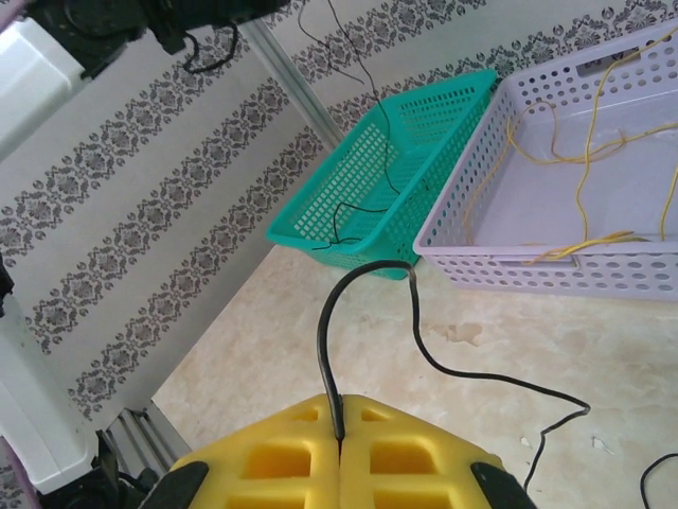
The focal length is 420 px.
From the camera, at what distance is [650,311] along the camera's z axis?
34.1 cm

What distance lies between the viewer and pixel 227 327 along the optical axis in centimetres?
75.6

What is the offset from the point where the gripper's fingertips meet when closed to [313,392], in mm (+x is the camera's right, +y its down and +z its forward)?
(-33, 130, 423)

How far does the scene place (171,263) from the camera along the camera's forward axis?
2.664ft

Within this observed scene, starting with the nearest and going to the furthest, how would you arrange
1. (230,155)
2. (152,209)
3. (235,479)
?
1. (235,479)
2. (152,209)
3. (230,155)

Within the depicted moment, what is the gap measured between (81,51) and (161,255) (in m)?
0.504

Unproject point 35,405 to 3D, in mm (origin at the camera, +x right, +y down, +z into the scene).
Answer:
(-298, 144, 404)

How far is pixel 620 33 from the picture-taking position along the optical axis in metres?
0.521

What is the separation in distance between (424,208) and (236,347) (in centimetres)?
38.0

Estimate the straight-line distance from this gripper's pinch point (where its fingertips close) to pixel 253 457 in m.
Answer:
0.027

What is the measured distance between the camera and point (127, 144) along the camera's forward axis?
747 mm

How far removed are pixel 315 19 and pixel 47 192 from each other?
0.563 metres

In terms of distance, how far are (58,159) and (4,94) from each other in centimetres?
41.1

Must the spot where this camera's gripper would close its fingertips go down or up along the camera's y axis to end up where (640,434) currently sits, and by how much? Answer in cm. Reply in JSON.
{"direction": "down", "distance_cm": 8.8}

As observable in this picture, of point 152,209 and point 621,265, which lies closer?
point 621,265

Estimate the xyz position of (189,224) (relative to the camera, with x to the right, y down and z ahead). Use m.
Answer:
(-0.299, -0.069, 0.828)

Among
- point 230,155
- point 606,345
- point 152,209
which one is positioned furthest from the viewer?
point 230,155

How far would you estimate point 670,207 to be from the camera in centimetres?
39.0

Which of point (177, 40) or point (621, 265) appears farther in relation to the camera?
point (177, 40)

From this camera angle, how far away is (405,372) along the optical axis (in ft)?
1.478

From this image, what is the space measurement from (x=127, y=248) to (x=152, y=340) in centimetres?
18.3

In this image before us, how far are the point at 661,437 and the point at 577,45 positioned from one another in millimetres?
507

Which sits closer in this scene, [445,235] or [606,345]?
[606,345]

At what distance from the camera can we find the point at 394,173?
2.492ft

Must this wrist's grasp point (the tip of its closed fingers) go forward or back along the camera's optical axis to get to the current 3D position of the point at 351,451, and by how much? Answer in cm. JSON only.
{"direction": "back", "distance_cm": 2.6}

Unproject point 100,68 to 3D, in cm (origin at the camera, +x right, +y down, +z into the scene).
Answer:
(-20.6, -16.4, 35.5)

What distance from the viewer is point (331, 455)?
0.216 ft
